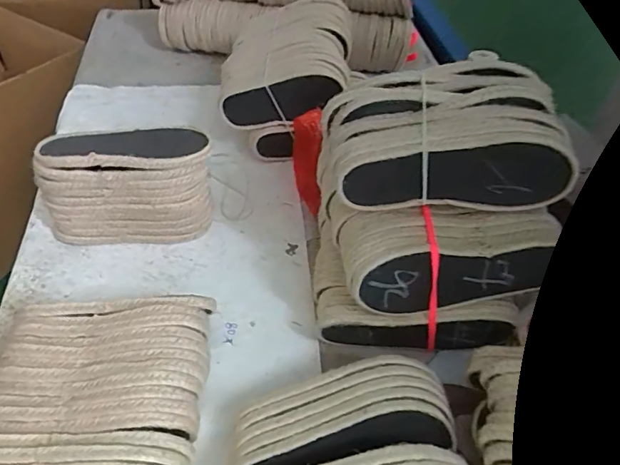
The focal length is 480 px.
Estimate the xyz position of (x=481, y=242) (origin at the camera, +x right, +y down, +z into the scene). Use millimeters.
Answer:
(133, 7, 374)

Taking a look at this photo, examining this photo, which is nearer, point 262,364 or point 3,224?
point 262,364

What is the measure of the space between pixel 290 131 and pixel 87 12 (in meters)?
0.900

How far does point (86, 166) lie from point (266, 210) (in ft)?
0.652

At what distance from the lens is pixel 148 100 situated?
705mm

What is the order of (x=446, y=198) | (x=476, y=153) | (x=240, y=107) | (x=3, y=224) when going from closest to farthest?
(x=476, y=153) < (x=446, y=198) < (x=240, y=107) < (x=3, y=224)

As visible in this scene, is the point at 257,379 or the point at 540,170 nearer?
the point at 540,170

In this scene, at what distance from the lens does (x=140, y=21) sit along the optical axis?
33.71 inches

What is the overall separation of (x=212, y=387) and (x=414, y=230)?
0.749 feet

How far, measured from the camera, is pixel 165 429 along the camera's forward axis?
341 millimetres

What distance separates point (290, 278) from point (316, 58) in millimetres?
252

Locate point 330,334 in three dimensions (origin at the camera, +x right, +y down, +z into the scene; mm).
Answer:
(19, 92, 438)

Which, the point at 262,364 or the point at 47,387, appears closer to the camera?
the point at 47,387

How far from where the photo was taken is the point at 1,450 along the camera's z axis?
333 mm

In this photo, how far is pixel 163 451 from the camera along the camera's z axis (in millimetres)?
331

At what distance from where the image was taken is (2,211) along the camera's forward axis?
1102 mm

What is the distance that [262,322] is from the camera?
0.478 m

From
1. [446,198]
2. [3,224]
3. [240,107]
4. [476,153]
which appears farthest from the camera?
[3,224]

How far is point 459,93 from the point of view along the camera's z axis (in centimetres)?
37.2

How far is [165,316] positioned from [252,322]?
104 mm

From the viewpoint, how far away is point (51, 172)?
0.462 metres

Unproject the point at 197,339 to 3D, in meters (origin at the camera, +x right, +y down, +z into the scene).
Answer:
(-0.093, 0.089, 0.399)

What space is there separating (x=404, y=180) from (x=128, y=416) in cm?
26.5
